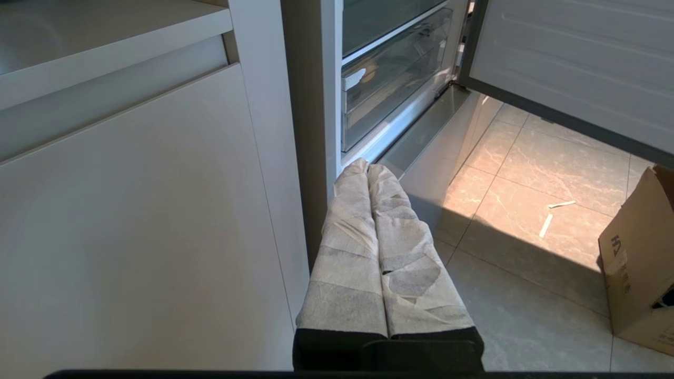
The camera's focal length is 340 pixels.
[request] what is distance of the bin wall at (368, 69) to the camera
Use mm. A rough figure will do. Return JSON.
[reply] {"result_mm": 548}
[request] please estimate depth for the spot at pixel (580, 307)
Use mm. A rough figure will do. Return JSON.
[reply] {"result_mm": 1318}
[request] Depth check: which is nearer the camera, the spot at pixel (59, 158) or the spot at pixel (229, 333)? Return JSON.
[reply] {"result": "spot at pixel (59, 158)"}
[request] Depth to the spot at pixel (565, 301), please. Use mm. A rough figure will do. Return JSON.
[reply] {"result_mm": 1335}
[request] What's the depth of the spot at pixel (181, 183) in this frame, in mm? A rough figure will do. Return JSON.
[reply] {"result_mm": 336}
